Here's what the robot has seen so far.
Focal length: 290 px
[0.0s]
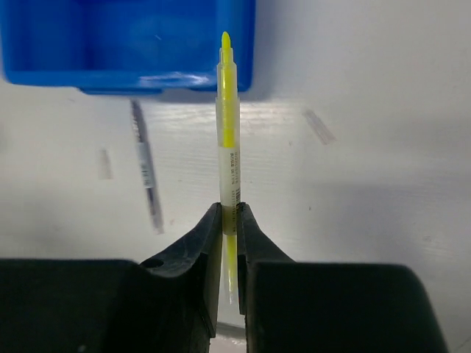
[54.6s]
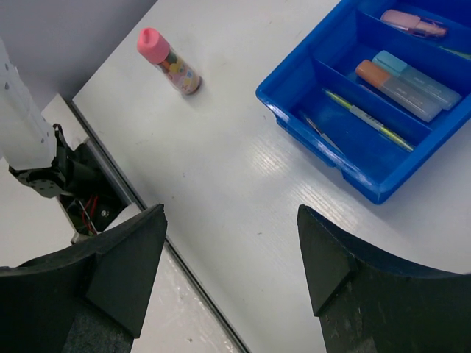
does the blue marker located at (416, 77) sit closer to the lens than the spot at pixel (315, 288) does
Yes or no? No
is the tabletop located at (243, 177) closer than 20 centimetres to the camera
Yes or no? No
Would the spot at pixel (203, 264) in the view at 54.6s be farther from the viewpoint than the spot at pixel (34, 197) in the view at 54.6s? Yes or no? No
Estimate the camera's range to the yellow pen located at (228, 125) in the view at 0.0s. About 12.1 centimetres
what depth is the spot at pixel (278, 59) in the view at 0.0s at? About 25.5 centimetres
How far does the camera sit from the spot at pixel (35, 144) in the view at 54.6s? About 37.3 centimetres
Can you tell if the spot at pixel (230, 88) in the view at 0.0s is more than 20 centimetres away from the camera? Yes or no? No
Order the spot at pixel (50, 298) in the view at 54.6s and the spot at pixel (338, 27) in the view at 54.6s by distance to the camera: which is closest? The spot at pixel (50, 298) in the view at 54.6s
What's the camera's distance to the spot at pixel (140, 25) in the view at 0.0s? About 28.2 centimetres
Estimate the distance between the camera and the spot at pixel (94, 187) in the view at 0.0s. About 33.1 centimetres
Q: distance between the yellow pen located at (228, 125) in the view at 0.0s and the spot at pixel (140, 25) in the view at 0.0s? About 22.5 centimetres
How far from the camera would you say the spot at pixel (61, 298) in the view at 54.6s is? About 6.5 centimetres
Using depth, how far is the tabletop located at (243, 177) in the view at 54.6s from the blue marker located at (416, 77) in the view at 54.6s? About 25.9 centimetres
